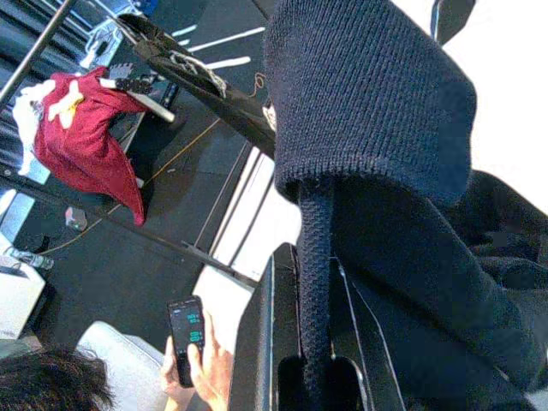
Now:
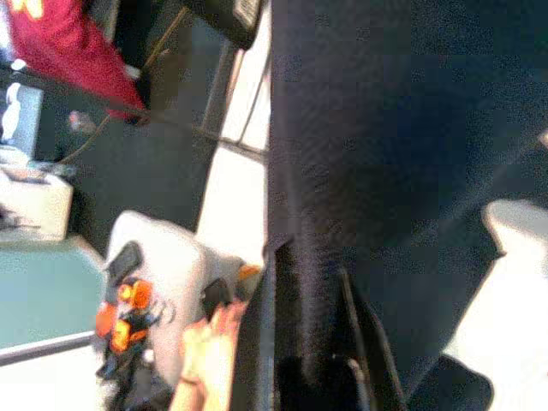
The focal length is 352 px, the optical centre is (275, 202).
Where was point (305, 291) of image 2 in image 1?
moved
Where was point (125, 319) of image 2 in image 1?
out of view
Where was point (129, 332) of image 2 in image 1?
out of view
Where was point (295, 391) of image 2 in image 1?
on the gripper
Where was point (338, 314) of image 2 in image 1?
on the gripper
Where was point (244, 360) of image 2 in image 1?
on the gripper
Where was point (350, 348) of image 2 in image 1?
on the gripper
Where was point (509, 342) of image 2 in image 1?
out of view
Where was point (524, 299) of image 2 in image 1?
out of view
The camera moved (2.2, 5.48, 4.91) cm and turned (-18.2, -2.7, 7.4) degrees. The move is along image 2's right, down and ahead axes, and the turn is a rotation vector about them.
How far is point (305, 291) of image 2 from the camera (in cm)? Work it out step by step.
Same point in image 1: it moved, so can't triangulate
Depth by eye ≈ 7.0 cm
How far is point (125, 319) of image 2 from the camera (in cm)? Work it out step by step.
Same point in image 1: out of view, so can't triangulate
Depth by eye ≈ 103.6 cm
